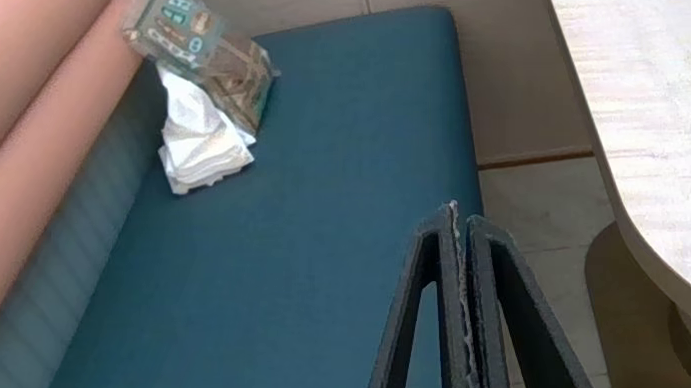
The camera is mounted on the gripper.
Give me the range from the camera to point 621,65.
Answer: ~49 cm.
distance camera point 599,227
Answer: ~142 cm.
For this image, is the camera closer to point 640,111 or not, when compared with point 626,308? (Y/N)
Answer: Y.
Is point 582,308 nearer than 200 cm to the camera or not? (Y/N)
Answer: Y.
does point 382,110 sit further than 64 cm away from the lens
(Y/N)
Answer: Y.
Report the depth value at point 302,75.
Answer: ~129 cm.
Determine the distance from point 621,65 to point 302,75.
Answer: ~86 cm.
